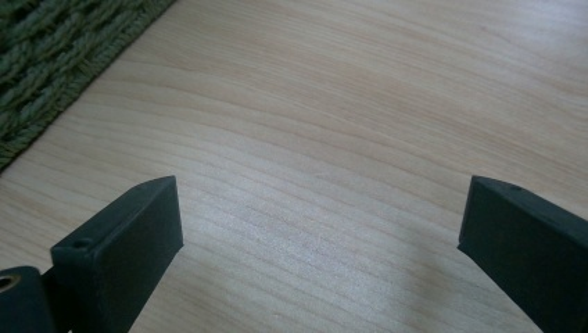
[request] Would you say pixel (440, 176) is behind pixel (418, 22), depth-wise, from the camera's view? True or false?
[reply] false
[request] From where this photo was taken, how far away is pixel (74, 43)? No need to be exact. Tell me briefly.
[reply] Roughly 13 cm from the viewpoint.
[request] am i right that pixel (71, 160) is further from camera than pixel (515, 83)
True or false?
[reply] false
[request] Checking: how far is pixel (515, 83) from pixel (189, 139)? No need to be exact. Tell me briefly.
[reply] 16 cm or so.
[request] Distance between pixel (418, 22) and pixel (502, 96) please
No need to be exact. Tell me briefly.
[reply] I'd say 6 cm.
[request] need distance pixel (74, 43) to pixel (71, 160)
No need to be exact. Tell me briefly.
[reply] Straight line: 5 cm.
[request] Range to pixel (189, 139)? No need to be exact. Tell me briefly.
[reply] I'd estimate 13 cm.
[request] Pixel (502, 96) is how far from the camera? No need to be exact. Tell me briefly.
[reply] That's 15 cm.
